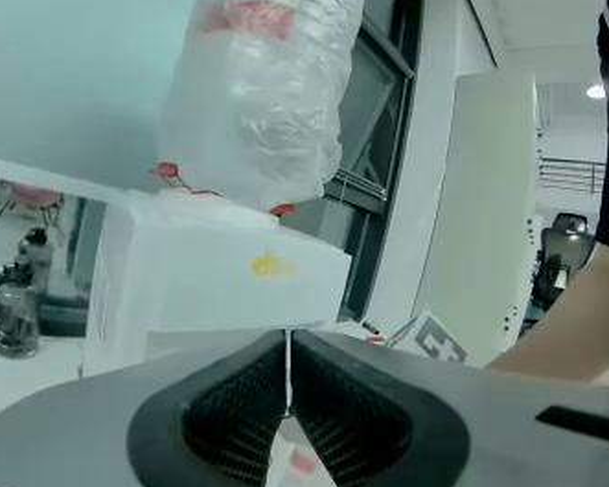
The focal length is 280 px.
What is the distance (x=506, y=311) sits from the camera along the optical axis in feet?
4.158

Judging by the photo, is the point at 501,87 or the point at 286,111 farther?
the point at 501,87

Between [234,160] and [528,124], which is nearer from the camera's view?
[234,160]

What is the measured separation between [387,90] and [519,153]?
0.913m

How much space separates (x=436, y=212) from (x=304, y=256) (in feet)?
4.550

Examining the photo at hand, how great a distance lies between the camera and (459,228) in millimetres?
1418

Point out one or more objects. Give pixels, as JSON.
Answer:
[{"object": "stringed paper tag", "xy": [300, 467]}]

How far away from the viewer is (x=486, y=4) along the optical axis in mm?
1657

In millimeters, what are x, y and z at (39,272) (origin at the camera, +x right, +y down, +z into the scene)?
(-895, 137, 728)

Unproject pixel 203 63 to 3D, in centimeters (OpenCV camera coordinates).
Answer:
(-12.9, -22.8, 29.3)

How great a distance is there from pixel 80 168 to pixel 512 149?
185.8 cm

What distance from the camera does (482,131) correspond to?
4.319 feet

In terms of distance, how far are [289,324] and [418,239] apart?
1378mm

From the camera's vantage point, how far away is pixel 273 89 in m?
0.296

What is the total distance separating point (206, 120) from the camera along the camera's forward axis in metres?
0.308

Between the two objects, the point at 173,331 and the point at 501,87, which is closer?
the point at 173,331

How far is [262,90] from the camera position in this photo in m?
0.290

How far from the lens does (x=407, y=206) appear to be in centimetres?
160.1
